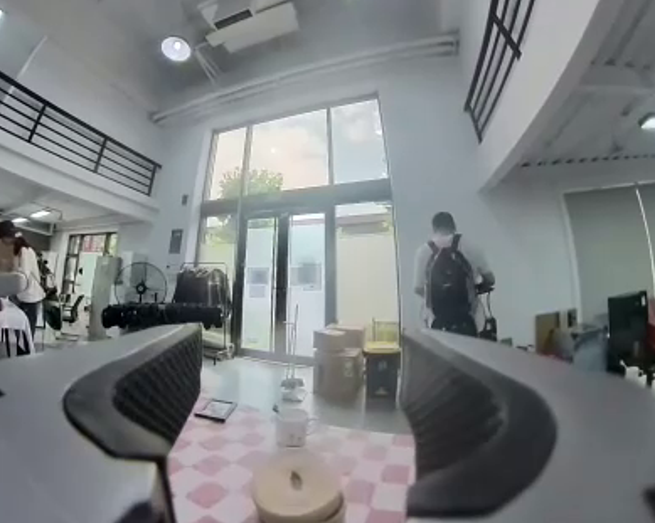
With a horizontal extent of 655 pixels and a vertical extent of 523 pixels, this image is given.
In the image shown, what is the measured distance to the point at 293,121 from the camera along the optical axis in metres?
4.187

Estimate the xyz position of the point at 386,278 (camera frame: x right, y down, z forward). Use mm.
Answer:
(813, 241, 3544)

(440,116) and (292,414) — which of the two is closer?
(292,414)

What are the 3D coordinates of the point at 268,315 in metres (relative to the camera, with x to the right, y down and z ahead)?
(-0.913, 0.871, 3.978)

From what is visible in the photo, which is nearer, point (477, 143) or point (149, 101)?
point (477, 143)

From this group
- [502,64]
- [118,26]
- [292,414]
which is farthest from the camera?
[118,26]

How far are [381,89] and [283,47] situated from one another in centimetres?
224.2

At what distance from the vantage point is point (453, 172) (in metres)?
3.149

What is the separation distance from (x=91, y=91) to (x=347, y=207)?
17.051 feet

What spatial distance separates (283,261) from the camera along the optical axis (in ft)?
13.051

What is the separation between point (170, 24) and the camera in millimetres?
2902

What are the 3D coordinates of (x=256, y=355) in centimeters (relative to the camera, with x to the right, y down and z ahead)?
(-108.9, 153.5, 394.3)

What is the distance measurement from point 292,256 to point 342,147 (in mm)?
1972

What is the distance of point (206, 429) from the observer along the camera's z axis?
27.36 inches

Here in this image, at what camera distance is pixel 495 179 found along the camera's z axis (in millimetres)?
2658

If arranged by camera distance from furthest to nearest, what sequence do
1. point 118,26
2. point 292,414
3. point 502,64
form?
point 118,26 → point 502,64 → point 292,414

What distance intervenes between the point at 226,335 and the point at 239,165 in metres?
3.107

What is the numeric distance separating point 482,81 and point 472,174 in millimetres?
1197

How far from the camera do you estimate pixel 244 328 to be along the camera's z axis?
4.074 metres

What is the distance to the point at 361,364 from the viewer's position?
9.612 feet

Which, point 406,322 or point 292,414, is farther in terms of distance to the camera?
point 406,322

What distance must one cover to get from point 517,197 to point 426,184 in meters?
1.234

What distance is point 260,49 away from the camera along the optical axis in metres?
3.770
